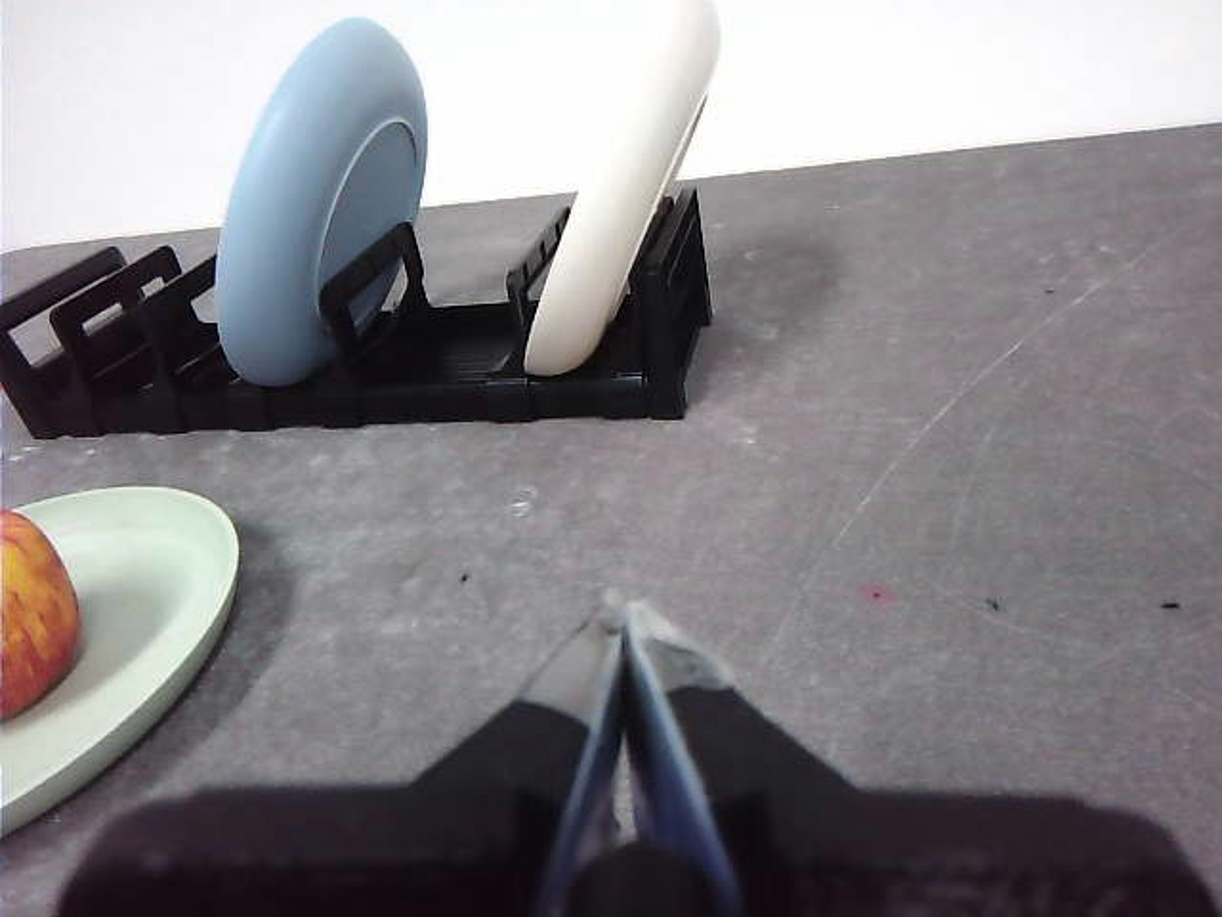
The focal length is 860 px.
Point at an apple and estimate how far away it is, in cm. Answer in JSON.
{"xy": [29, 612], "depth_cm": 29.9}
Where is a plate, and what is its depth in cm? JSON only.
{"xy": [134, 631], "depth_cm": 34.9}
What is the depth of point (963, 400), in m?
0.391
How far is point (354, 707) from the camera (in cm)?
29.7
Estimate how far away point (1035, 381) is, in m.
0.394
